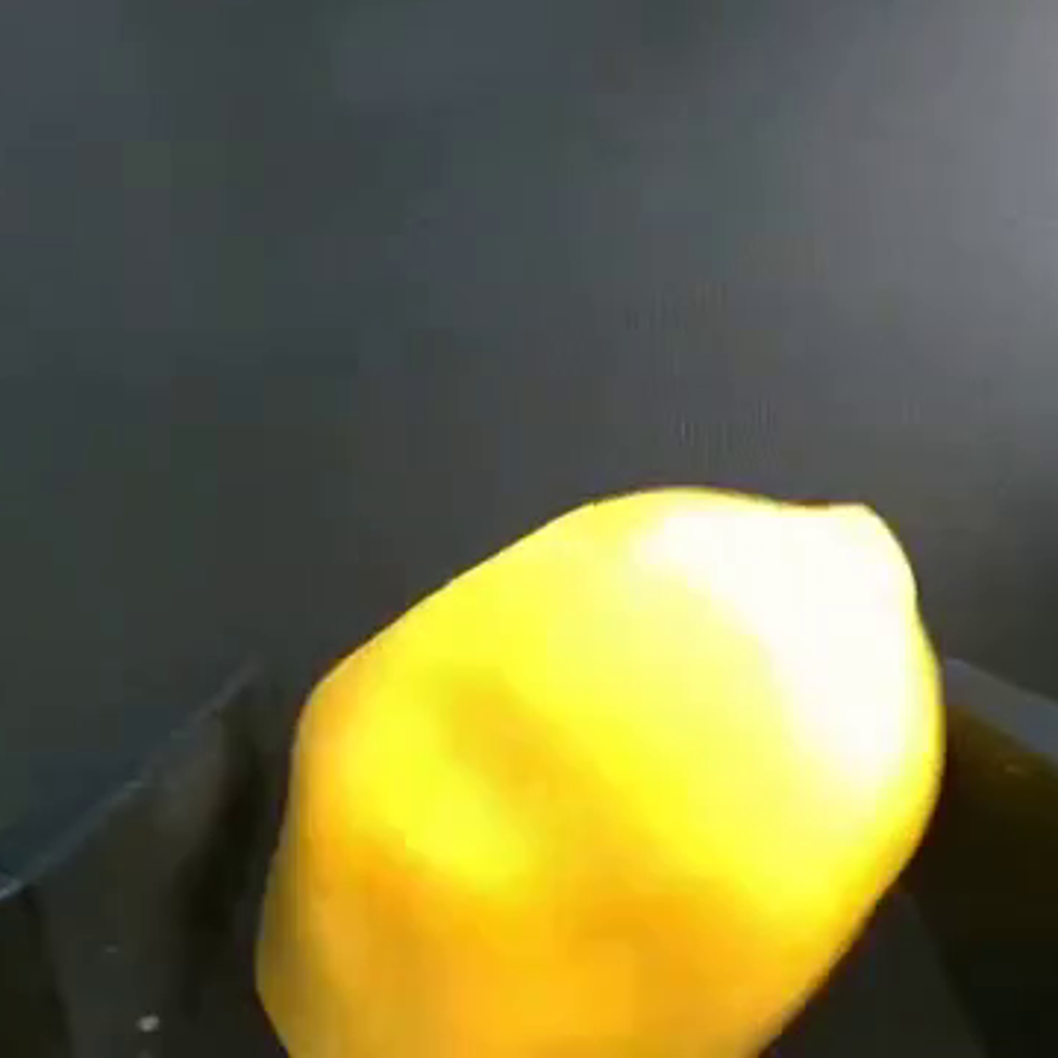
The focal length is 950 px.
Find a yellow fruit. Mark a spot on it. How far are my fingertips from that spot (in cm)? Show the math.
Where the fingertips would meet: at (590, 694), depth ≈ 10.9 cm
Yellow fruit: at (612, 768), depth ≈ 8.0 cm
Ahead = object depth - fingertip depth = 8.0 - 10.9 = -2.9 cm
Right of the fingertips ≈ -0.1 cm
Down from the fingertips ≈ 0.1 cm
Straight-line distance = √(ahead² + right² + down²) = √((-2.9)² + (-0.1)² + 0.1²) = 2.9 cm
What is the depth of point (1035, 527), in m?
0.144
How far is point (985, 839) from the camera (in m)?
0.081
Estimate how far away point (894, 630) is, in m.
0.088
